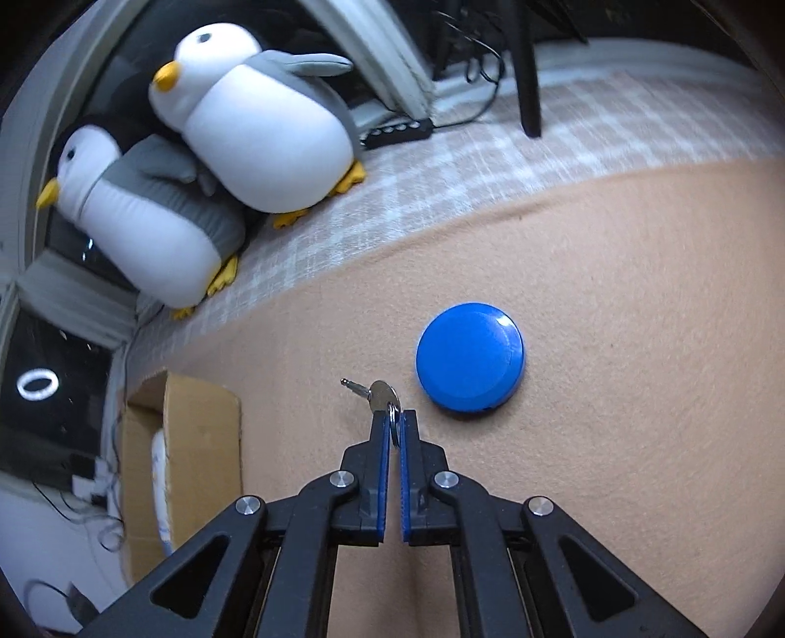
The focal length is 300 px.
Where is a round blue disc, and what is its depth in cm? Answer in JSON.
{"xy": [470, 358], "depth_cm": 12.8}
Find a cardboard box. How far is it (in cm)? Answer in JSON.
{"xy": [182, 462], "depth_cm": 14.4}
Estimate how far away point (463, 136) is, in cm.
19.8
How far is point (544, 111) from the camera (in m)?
0.170
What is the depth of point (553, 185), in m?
0.148
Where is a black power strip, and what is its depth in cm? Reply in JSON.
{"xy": [398, 131], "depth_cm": 22.6}
